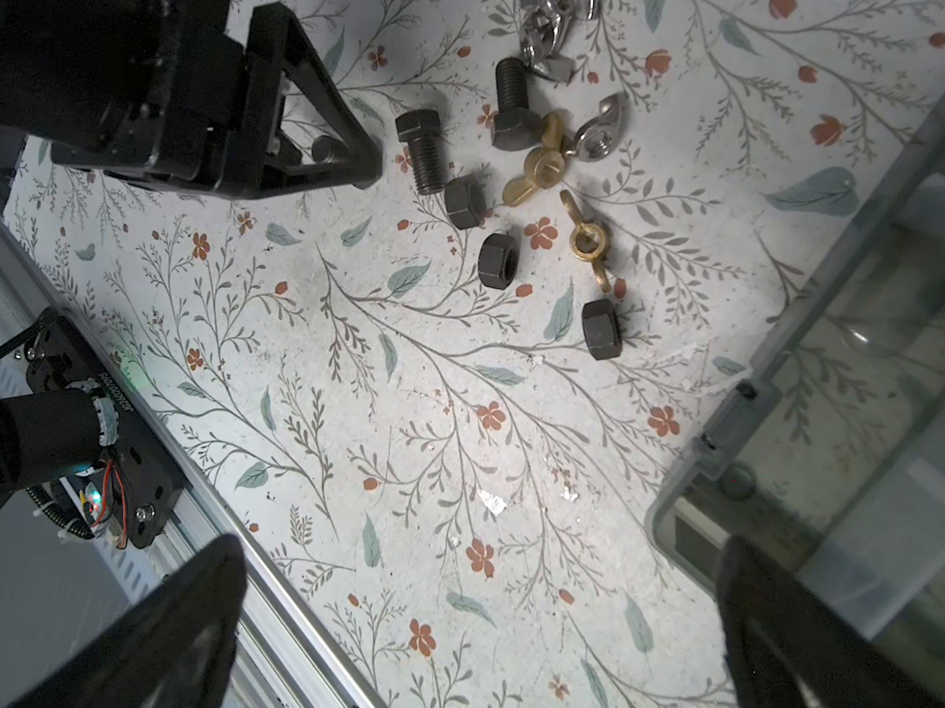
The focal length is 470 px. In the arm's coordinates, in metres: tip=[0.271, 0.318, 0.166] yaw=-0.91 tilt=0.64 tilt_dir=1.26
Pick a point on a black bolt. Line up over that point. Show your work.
Black bolt: at (419, 124)
Where the gripper would land: (598, 413)
Error right in the image: about -0.087 m
Error up in the image: about 0.140 m
Image right, in the arm's axes = (cos(yaw), sin(yaw)) = (cos(-0.91), sin(-0.91)) = (0.614, -0.790)
Image up, in the arm's axes = (-sin(yaw), cos(yaw)) = (0.790, 0.614)
Move = error right * image right + error up * image up = -0.087 * (0.614, -0.790) + 0.140 * (0.790, 0.614) = (0.057, 0.155) m
Target = tip + move = (0.271, 0.318) + (0.057, 0.155) = (0.328, 0.473) m
Distance to move = sqrt(0.057^2 + 0.155^2) = 0.165 m
Lined up before moving (within 0.02 m)? 0.165 >= 0.02, so no
